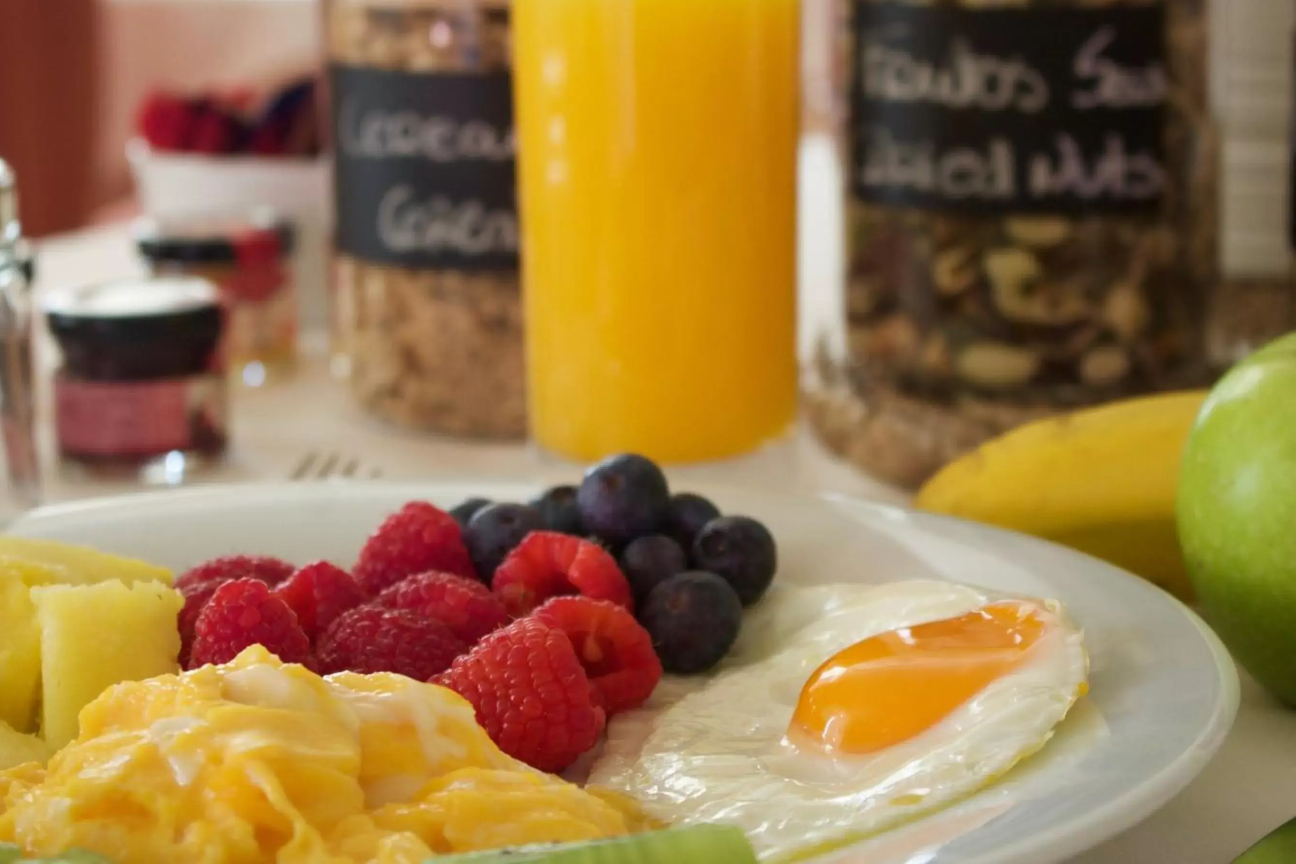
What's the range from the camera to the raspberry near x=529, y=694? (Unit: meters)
The depth is 0.412 meters.
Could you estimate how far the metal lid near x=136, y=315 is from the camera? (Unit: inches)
It's 23.3 inches away.
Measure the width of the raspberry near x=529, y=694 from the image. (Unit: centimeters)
Around 1.9 centimeters across.
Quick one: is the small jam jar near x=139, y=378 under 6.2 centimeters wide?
yes
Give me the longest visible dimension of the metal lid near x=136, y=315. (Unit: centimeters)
Approximately 4.0 centimeters.
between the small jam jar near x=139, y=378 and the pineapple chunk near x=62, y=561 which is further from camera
Looks like the small jam jar.
